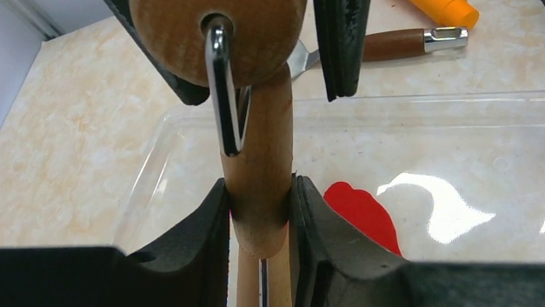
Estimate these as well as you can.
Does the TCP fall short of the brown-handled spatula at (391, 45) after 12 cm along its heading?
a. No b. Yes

b

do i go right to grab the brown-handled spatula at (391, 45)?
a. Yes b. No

a

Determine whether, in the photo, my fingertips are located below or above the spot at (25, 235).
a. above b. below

a

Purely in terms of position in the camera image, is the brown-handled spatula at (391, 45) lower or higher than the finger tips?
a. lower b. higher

b

